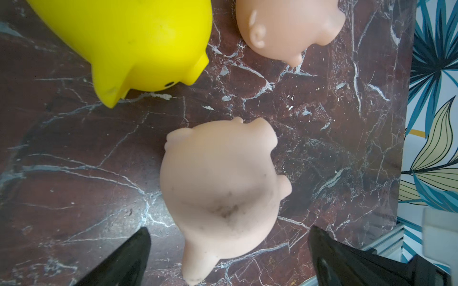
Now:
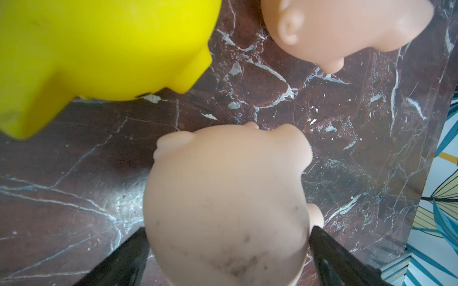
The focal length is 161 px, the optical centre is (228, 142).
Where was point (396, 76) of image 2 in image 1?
[354, 67]
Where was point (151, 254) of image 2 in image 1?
[171, 221]
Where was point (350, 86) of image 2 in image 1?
[317, 78]
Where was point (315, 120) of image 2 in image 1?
[292, 106]
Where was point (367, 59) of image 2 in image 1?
[327, 55]
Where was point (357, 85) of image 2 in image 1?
[323, 77]
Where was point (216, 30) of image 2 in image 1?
[208, 44]
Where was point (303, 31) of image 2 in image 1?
[267, 38]
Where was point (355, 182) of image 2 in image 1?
[336, 158]
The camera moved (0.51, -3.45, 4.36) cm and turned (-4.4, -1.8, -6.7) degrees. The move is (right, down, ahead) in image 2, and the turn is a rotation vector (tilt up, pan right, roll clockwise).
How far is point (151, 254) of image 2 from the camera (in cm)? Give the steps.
Same point in image 1: (171, 221)
Lens distortion: small, but non-square pixels can throw off triangulation
Depth by eye ≈ 15.4 cm
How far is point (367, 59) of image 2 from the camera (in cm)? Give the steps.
Same point in image 1: (327, 55)
Lens distortion: small, but non-square pixels can throw off triangulation
Depth by eye ≈ 23.7 cm
